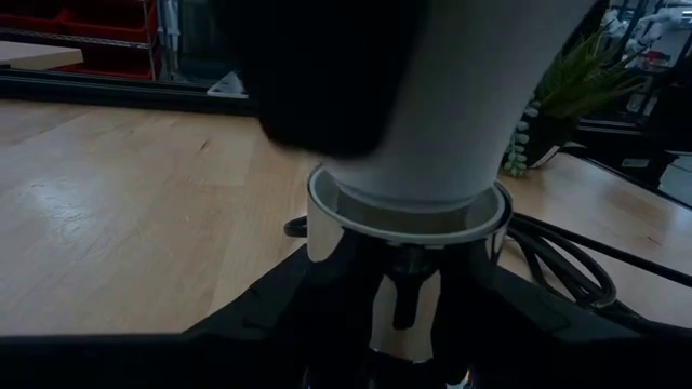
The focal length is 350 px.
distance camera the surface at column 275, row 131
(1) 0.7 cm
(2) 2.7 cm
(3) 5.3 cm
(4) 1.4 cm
3
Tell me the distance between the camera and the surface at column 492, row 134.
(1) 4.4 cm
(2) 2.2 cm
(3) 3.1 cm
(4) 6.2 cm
4
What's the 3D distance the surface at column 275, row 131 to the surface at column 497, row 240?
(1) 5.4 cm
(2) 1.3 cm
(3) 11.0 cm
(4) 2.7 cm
1
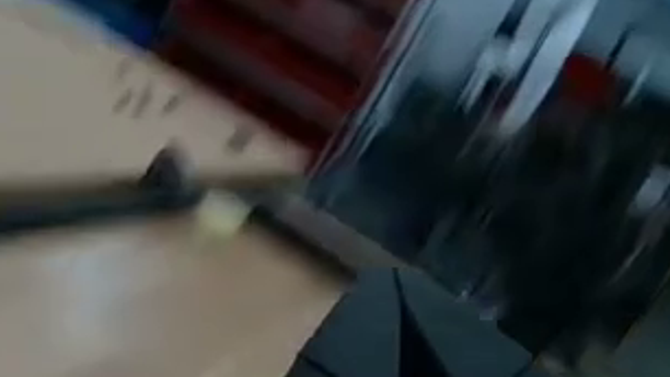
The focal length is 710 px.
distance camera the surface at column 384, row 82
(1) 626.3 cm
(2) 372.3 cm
2
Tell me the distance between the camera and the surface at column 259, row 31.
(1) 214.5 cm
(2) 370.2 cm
2
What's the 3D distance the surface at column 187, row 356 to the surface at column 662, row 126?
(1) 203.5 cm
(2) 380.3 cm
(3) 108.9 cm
2
